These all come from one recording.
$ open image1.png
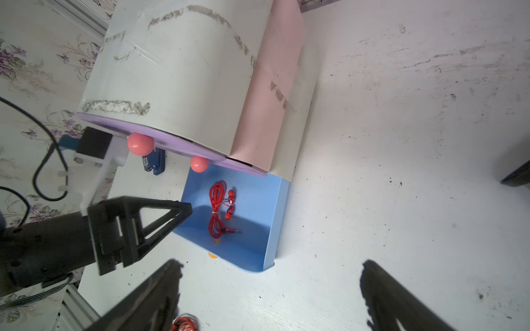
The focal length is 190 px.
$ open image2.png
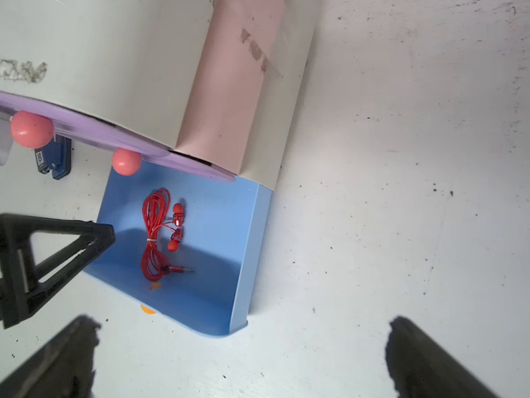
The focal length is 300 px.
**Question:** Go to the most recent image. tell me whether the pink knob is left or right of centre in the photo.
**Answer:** left

